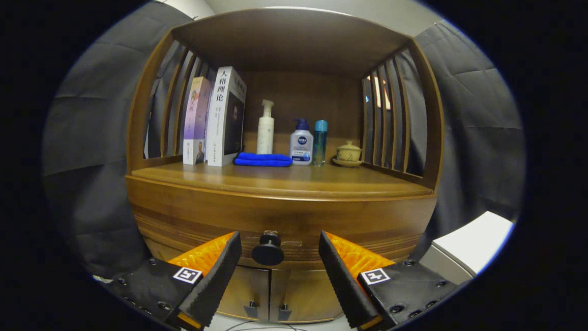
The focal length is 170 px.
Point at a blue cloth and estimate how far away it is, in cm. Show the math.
Location: (246, 158)
Endpoints: (235, 158), (291, 161)
Apparent size = √((291 - 235)² + (161 - 158)²) = 56 px
Actual size ≈ 13.2 cm
Distance from the camera = focal length · actual size / apparent size = 170 · 13.2 / 56 = 40.1 cm
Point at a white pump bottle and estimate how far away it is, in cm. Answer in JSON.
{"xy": [266, 121], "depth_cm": 42.8}
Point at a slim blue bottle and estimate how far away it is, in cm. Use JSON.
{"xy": [320, 124], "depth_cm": 43.7}
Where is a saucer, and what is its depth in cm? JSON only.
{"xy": [343, 163], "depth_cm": 45.1}
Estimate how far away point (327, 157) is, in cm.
54.7
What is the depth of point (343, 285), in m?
0.07
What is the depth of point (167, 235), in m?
0.20
